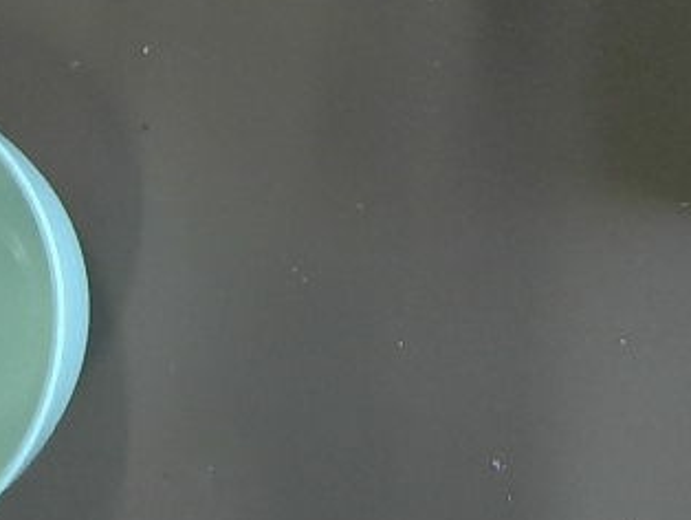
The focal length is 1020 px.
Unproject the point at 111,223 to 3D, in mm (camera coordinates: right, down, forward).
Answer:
(-75, -12, 339)

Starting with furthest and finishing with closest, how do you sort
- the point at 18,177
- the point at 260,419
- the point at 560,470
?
the point at 260,419 → the point at 560,470 → the point at 18,177

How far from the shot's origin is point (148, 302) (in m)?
0.337

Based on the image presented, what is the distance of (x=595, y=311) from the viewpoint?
0.305 metres

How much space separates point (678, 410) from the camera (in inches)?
11.82

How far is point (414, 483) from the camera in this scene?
0.319 meters

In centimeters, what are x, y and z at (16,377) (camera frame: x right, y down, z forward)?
(-10.5, 3.8, 34.4)

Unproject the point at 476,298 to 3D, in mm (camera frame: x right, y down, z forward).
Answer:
(40, 12, 312)

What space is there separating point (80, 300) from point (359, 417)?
91mm

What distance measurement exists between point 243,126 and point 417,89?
0.057m

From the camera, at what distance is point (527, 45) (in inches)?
12.06

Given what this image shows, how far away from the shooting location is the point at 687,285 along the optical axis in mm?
298

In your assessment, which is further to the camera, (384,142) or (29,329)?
(29,329)

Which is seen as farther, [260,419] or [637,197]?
[260,419]

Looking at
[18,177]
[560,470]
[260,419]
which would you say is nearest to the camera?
[18,177]

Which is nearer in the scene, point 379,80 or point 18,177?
point 18,177

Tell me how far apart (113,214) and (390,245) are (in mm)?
92

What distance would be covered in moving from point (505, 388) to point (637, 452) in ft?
0.143

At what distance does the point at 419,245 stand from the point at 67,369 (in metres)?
0.108

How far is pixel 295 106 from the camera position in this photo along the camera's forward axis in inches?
12.72

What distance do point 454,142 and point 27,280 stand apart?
0.146 metres

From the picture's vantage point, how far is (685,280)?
29.8 cm

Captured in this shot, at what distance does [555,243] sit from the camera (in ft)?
1.006
